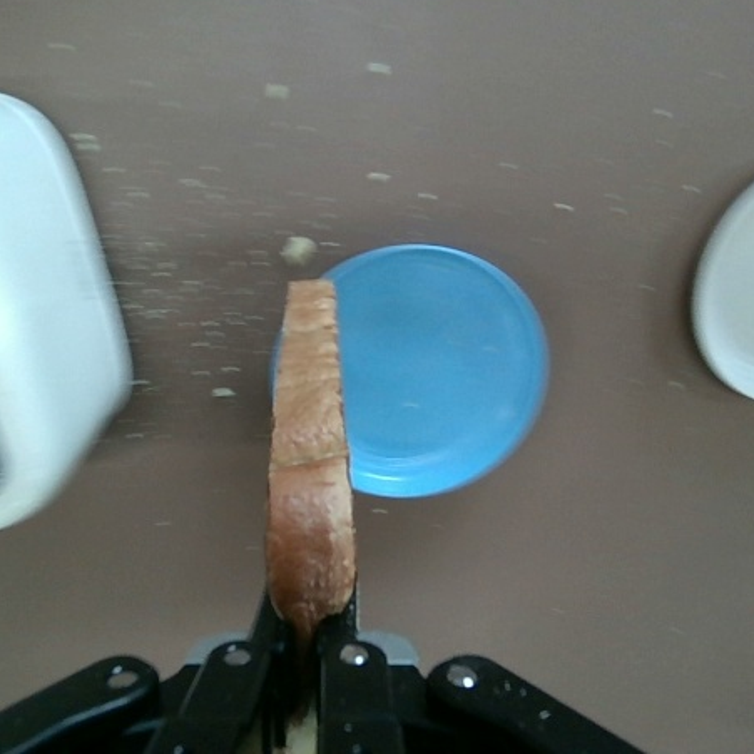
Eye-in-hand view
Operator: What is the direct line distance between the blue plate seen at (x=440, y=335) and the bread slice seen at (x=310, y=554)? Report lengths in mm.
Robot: 372
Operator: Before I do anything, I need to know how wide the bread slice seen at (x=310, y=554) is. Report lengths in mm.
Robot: 16
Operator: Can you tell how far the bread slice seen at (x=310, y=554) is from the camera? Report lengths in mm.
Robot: 126
